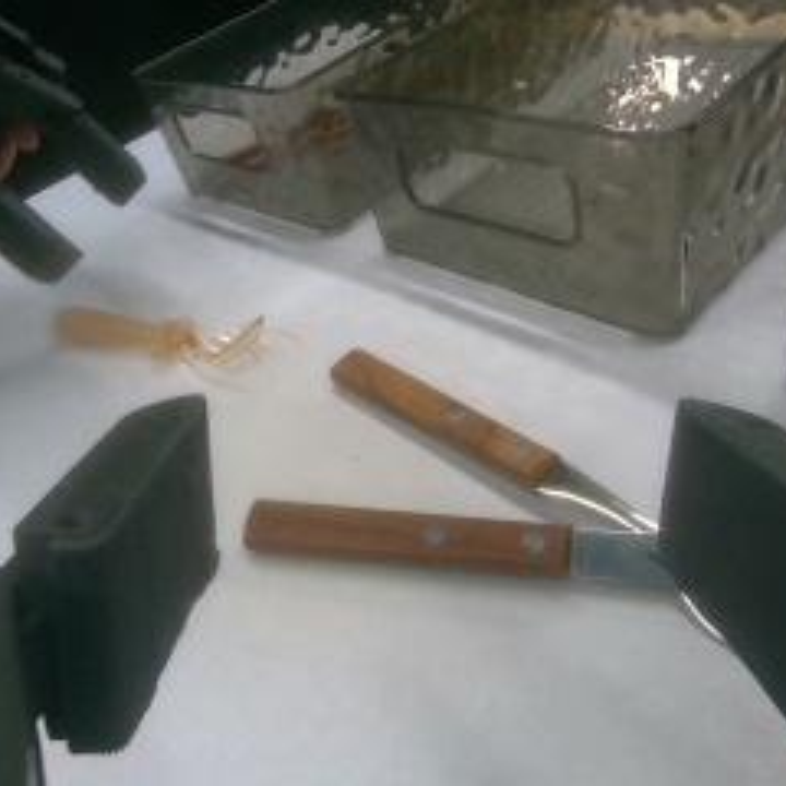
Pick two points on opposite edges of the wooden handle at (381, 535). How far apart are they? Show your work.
Physical size ≈ 9.5 cm
Edges: (247, 524), (566, 551)
Size in pixels = √((566 − 247)² + (551 − 524)²) = 320 px
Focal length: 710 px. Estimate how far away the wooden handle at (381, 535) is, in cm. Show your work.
Depth = focal length × physical size / size in pixels = 710 × 9.5 / 320 = 21.1 cm
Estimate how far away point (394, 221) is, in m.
0.32
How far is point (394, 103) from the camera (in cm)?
26.8
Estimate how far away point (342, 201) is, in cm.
35.6
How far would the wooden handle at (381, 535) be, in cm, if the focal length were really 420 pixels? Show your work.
Depth = focal length × physical size / size in pixels = 420 × 9.5 / 320 = 12.5 cm
